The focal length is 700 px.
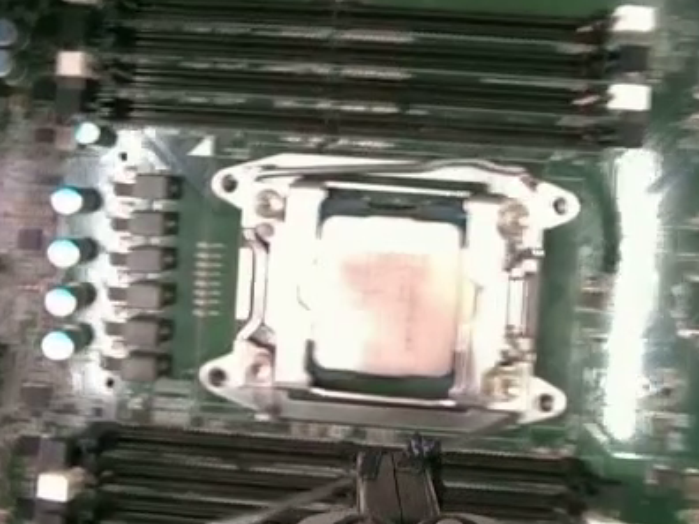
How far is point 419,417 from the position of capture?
0.672 ft

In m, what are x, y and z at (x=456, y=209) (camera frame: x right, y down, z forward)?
(0.030, -0.015, 0.196)

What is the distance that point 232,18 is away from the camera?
0.197 meters

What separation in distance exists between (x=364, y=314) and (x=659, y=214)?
90 mm

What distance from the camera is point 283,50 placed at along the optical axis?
19.7cm

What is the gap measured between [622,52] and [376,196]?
0.251 ft

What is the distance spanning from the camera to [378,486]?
139mm

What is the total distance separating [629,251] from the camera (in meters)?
0.201

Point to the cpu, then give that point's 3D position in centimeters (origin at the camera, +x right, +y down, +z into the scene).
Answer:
[389,297], at (1.1, 1.0, 19.7)

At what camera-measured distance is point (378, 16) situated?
19.6cm

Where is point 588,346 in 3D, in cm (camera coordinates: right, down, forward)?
(6.9, 2.4, 20.4)

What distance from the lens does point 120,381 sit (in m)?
0.210

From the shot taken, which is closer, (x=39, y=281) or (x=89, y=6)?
(x=89, y=6)

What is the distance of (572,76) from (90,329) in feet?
0.518

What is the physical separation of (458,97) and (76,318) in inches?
5.07

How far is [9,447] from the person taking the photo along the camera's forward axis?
21.3 centimetres
